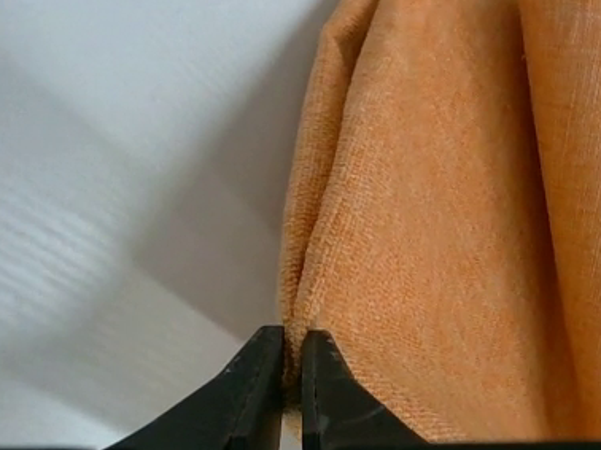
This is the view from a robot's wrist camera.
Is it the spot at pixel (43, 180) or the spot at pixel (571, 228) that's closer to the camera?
The spot at pixel (43, 180)
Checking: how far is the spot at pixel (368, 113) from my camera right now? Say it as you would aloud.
Two hundred twenty-nine millimetres
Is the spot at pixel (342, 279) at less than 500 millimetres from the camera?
Yep
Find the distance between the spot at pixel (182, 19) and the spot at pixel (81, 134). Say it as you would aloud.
Fifty-seven millimetres
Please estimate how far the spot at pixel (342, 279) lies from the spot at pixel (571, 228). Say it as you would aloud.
One hundred twenty-eight millimetres
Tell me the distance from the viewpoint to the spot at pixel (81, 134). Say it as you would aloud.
One hundred ninety-six millimetres
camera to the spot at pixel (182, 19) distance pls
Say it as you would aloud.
Two hundred twenty-three millimetres
